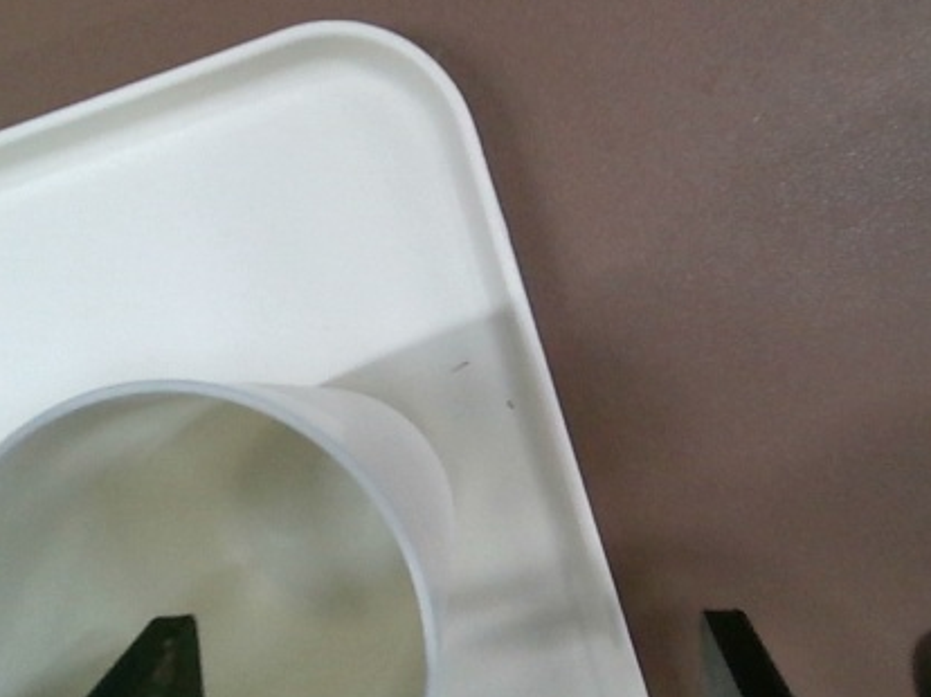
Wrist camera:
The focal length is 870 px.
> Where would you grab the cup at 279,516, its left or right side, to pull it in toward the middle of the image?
right
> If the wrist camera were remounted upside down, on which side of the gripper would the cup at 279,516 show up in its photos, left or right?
right
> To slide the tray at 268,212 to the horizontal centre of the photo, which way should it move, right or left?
right
